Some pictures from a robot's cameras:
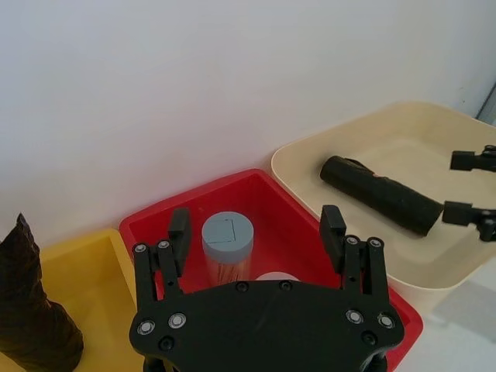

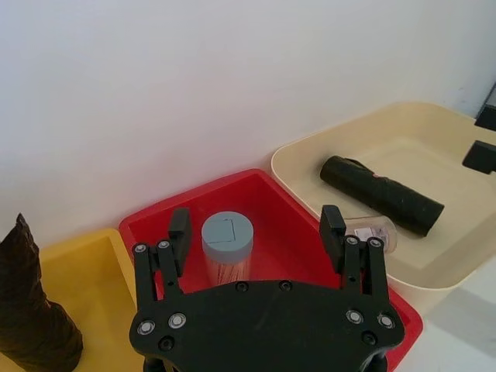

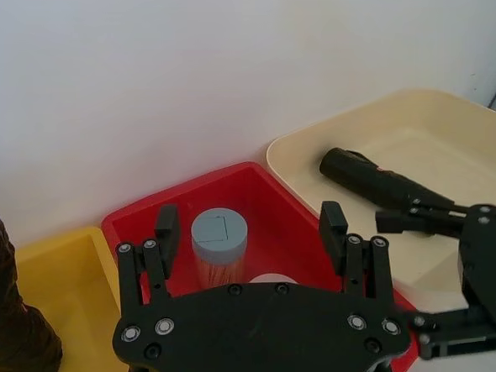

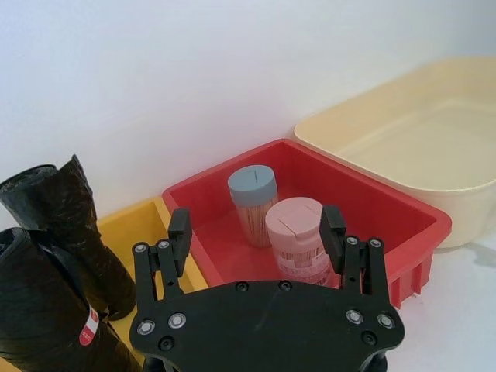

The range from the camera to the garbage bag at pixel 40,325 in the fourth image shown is 16 centimeters.
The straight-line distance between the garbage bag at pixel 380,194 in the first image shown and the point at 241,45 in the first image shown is 26 centimeters.
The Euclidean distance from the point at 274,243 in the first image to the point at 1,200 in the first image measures 28 centimeters.
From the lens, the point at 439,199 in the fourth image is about 25 centimeters away.
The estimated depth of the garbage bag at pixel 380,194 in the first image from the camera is 42 centimeters.
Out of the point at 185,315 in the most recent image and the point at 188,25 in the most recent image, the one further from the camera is the point at 188,25 in the most recent image.
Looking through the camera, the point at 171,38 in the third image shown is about 27 centimeters away.
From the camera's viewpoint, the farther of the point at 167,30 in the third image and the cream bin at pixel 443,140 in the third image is the cream bin at pixel 443,140 in the third image.
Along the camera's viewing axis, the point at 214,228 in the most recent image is 40 centimeters out.
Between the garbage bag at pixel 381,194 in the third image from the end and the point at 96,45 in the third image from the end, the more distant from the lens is the garbage bag at pixel 381,194 in the third image from the end.
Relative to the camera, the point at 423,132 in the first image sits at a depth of 55 centimeters.
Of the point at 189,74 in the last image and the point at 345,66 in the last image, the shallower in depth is the point at 189,74 in the last image.
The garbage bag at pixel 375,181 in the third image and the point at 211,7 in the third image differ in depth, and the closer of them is the point at 211,7 in the third image.
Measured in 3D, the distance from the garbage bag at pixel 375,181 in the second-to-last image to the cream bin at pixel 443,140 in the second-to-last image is 21 centimeters.
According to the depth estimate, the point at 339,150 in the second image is 49 centimeters from the camera.
